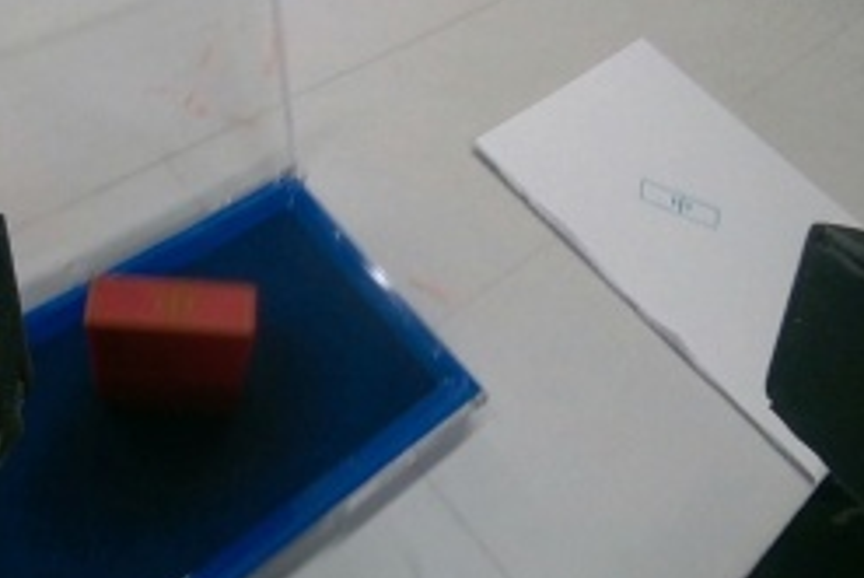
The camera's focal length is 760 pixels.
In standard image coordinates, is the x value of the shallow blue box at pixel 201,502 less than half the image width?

Yes.

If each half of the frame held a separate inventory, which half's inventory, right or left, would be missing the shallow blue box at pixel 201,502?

Right.

